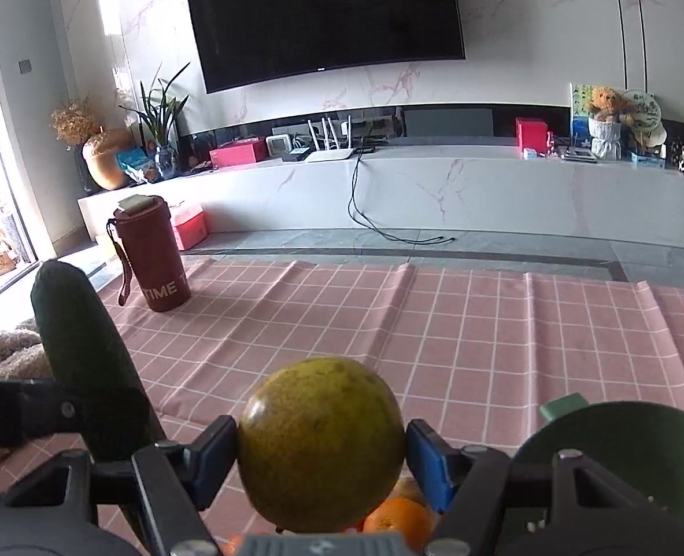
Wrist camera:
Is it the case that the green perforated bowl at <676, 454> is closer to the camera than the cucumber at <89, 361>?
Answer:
No.
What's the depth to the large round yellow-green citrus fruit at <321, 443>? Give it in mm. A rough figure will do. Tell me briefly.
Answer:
About 106 mm.
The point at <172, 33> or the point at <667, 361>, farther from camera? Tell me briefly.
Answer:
The point at <172, 33> lies farther out.
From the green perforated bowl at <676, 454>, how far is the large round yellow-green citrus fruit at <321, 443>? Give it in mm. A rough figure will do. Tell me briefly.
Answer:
Roughly 260 mm in a straight line.
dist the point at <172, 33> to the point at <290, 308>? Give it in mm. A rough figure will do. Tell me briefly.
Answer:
Roughly 2021 mm in a straight line.
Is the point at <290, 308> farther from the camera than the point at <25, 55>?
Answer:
No.
